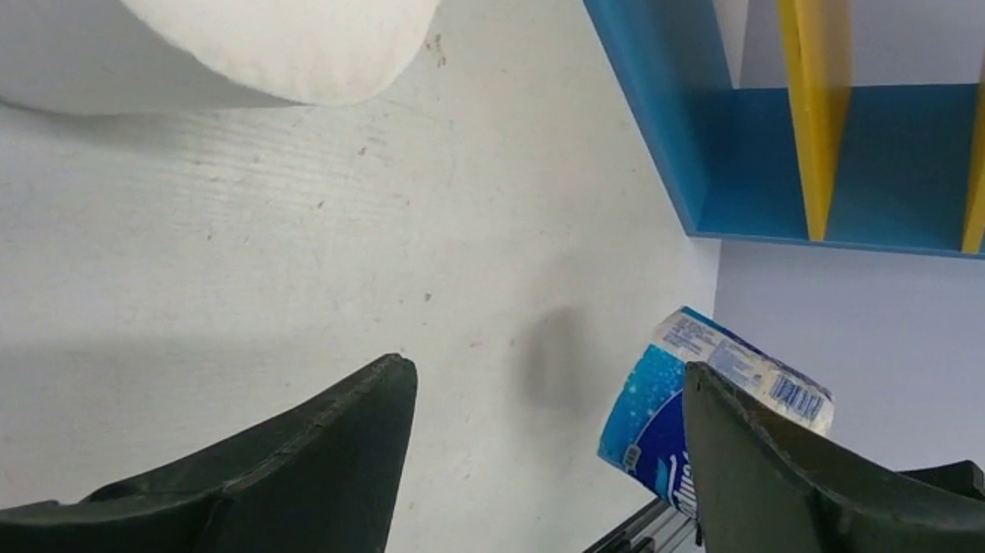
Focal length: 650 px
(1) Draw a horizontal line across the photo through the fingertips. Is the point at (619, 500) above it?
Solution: No.
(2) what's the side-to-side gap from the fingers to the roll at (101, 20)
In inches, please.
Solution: Around 3.2 inches to the left.
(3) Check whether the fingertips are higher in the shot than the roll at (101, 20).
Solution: No.
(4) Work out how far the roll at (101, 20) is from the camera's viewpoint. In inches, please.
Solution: Maybe 4.7 inches.
